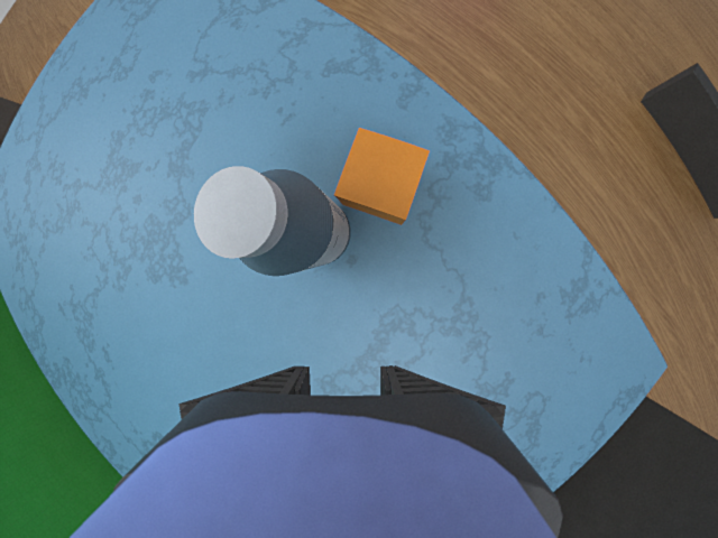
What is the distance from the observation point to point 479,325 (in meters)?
0.243

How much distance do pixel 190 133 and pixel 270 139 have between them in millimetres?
79

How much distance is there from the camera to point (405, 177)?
196mm

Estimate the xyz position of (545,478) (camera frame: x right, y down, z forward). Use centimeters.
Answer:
(18.1, 20.3, 24.7)

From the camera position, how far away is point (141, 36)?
249 millimetres

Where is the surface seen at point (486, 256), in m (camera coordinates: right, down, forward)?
(0.096, -0.010, 0.240)

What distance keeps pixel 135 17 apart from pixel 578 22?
1772 mm

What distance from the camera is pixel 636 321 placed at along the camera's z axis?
9.15 inches

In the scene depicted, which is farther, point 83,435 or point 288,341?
point 83,435

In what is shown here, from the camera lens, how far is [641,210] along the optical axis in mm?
1094

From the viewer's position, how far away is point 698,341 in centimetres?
109.3

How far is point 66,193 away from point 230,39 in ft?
0.792

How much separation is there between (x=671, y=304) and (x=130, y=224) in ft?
6.254

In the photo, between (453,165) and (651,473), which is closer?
(453,165)

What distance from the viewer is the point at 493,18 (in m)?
1.091

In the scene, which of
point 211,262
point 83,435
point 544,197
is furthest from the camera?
point 83,435

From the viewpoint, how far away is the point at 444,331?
24.6 centimetres
